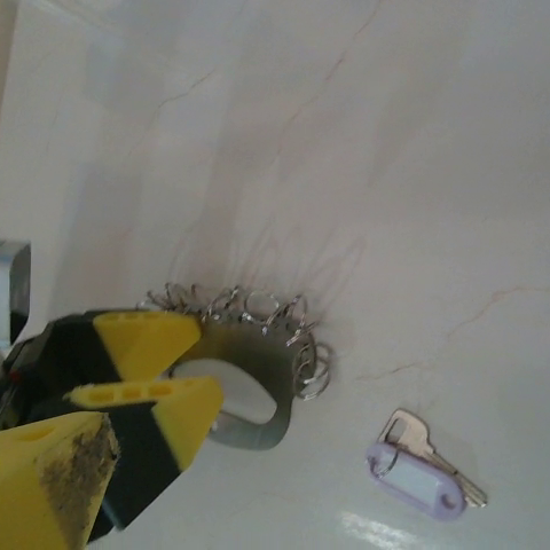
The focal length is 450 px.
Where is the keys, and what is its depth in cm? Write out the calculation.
Position in the image: (425, 472)
Opposite edges: (381, 432), (462, 514)
Apparent size = sqrt((462 - 381)**2 + (514 - 432)**2) = 115 px
Physical size ~ 4.9 cm
Distance from the camera = focal length * physical size / apparent size = 450 * 4.9 / 115 = 19.2 cm
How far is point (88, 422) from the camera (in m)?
0.087
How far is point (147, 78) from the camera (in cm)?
39.5
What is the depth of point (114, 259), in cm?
38.8
